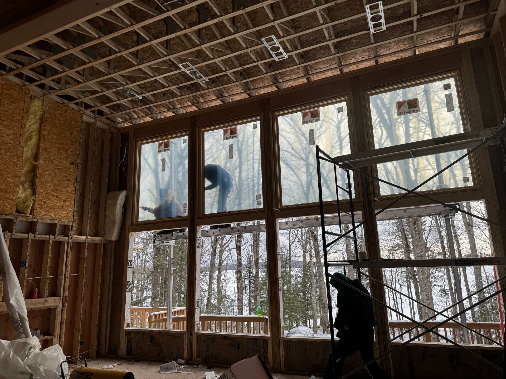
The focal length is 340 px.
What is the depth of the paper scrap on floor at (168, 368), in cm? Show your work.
Edges: (159, 368), (179, 366)
Real size ≈ 30.0 cm
Size in the image = √((179 − 159)² + (368 − 366)²) = 20 px
Depth = focal length × real size / size in the image = 340 × 30.0 / 20 = 510.0 cm
